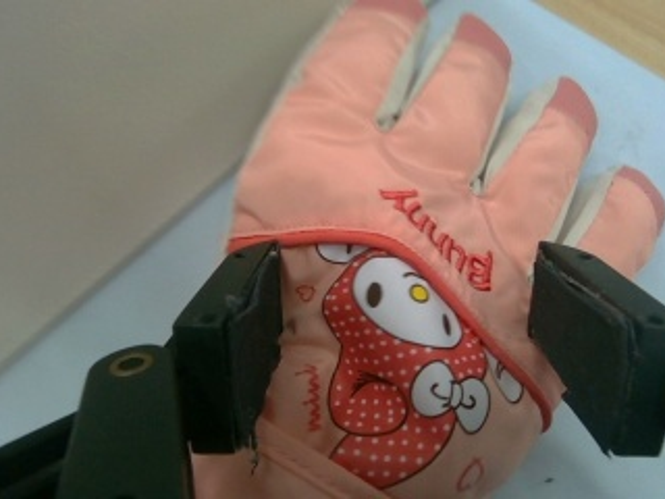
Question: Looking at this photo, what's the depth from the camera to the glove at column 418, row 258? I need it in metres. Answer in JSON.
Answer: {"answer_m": 0.094}

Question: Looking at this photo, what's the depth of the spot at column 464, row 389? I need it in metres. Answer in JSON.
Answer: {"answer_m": 0.085}

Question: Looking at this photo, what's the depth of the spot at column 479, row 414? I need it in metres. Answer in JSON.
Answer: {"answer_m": 0.084}

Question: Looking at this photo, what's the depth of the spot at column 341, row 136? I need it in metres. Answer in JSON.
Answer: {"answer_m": 0.113}

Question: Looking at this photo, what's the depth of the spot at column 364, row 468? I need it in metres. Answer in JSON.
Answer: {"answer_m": 0.080}

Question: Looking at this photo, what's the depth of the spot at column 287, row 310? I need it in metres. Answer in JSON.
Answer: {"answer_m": 0.097}

